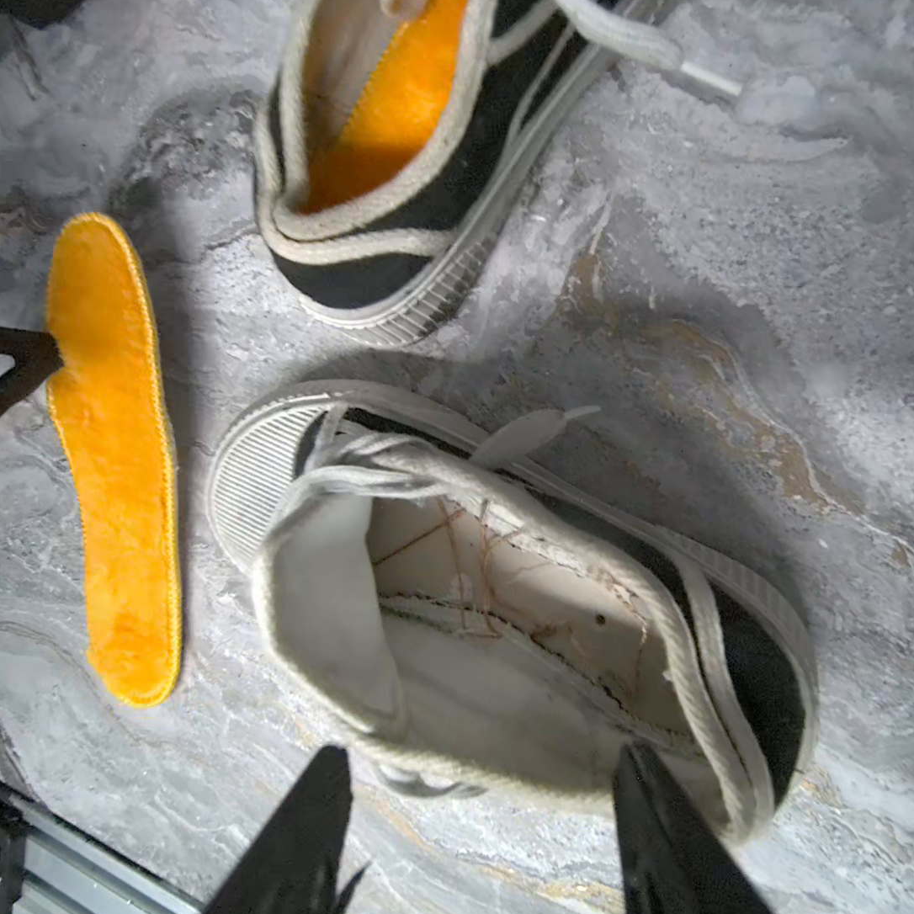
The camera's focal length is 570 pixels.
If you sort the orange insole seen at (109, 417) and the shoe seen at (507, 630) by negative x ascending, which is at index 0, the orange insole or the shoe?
The shoe
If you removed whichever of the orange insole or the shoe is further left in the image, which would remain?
The shoe
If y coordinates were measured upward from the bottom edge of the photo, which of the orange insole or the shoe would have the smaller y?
The shoe
